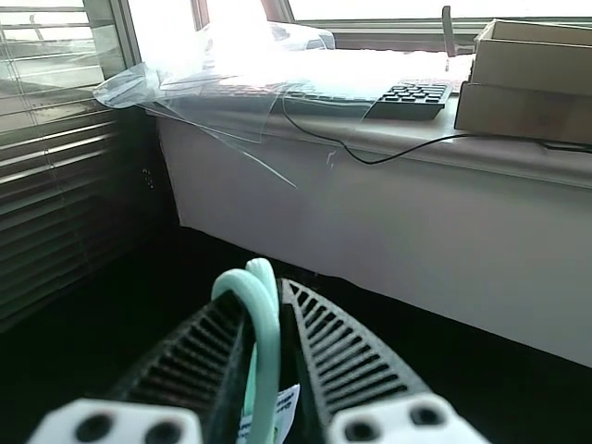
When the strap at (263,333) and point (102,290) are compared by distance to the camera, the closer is the strap at (263,333).
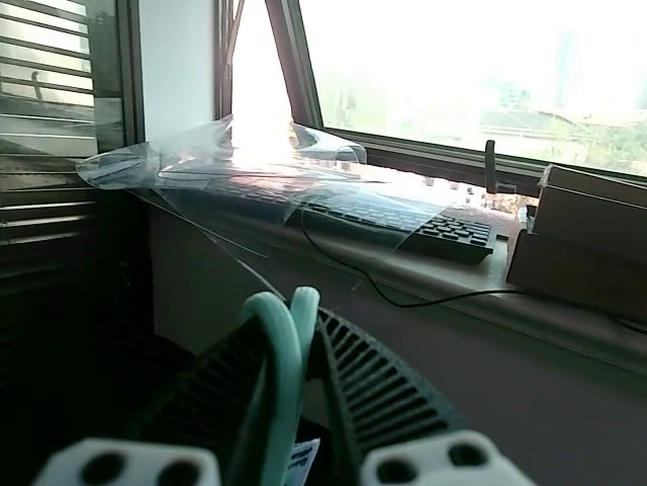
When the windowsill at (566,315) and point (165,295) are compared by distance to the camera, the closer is the windowsill at (566,315).
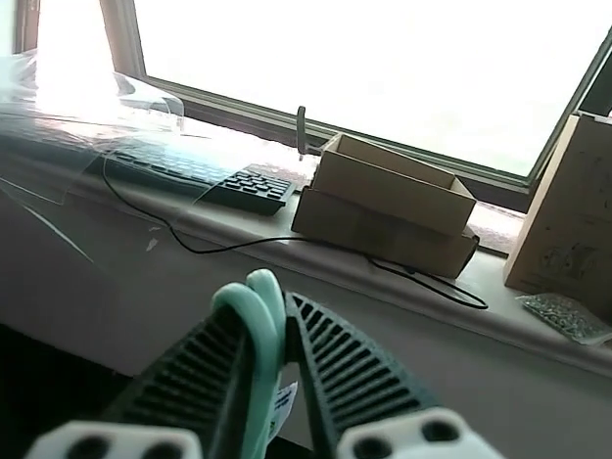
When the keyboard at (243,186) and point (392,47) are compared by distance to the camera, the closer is the keyboard at (243,186).
